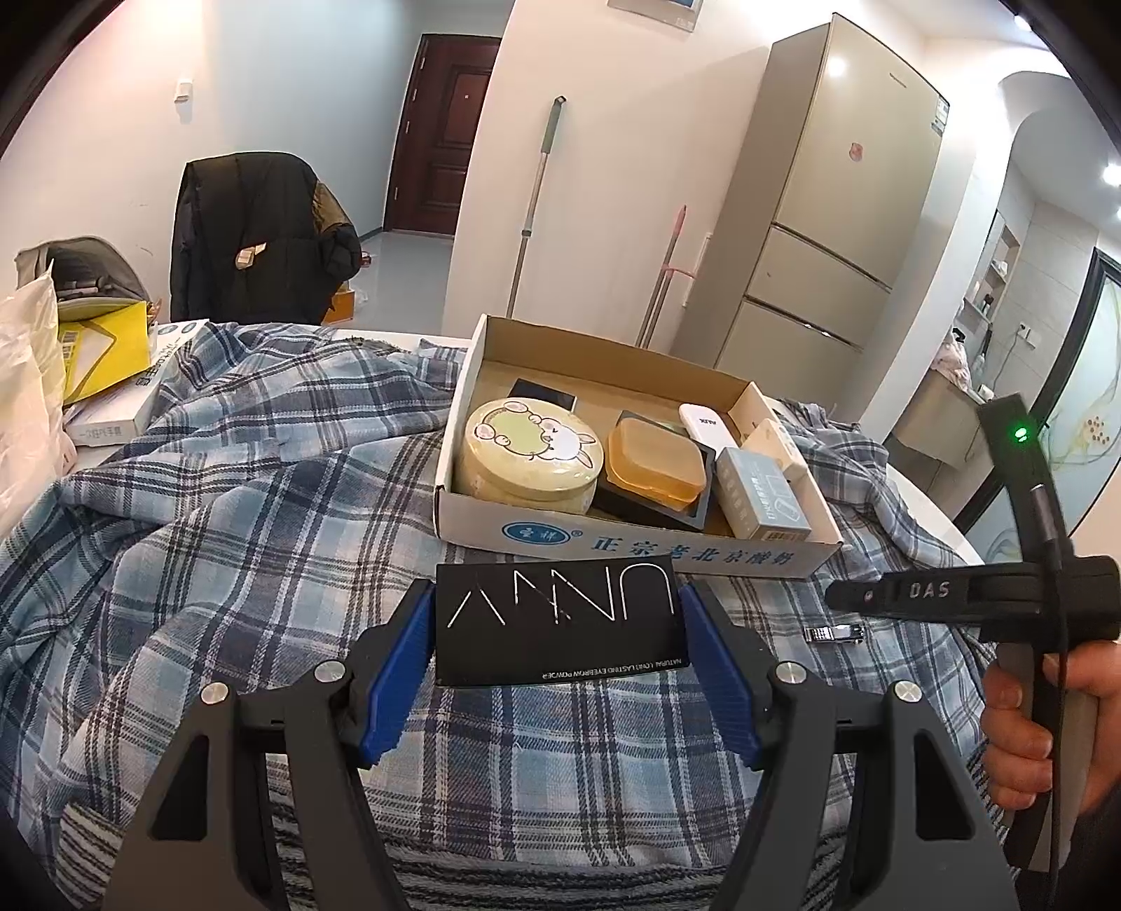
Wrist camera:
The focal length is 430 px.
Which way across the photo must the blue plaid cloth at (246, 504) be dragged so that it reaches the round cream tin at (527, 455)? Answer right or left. Right
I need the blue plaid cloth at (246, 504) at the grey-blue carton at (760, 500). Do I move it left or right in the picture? Right
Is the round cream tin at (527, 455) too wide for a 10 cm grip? No
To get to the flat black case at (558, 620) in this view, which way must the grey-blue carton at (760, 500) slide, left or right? Left
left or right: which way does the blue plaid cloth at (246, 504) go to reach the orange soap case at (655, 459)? Right
